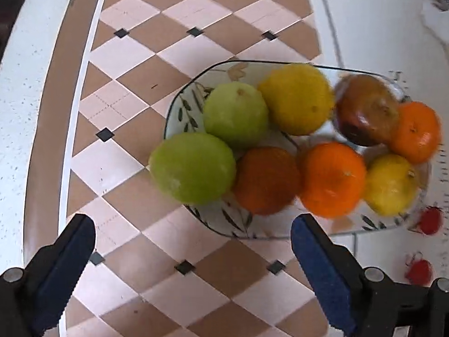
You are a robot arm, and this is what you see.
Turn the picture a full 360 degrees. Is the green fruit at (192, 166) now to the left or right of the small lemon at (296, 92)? Left.
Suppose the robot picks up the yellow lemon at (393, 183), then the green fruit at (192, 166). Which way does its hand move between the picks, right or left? Left.
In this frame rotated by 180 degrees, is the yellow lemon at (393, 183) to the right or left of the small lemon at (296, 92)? Left.
